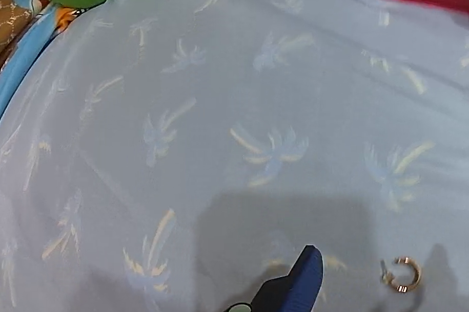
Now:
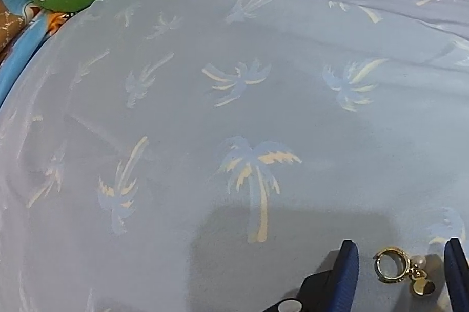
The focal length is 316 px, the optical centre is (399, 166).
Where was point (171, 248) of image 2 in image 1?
out of view
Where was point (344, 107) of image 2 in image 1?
[389, 204]
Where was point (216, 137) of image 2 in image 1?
[253, 227]
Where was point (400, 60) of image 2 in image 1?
[445, 145]
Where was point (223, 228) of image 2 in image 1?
out of view
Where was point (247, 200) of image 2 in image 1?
hidden
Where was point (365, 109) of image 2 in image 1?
[410, 209]
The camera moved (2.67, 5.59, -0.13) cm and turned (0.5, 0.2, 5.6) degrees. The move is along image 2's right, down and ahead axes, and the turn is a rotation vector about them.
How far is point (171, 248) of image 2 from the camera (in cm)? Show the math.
Match in image 1: out of view, so can't triangulate
Depth ≈ 11.5 cm
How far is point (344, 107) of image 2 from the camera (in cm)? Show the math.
Match in image 1: (389, 204)
Lens distortion: small
Corrected for the turn = (389, 204) rotated by (-0.5, -0.2, -5.6) degrees = (392, 208)
Disparity in y = 208 - 107 = 101 px
Pixels from centre = 208 - 166 = 42 px
Depth = (focal length × move down - pixels from centre × move ahead) / disparity = (316 × 5.59 - 42 × (-0.13)) / 101 = (1766.44 - (-5.46)) / 101 = 1771.9 / 101 = 17.5 cm
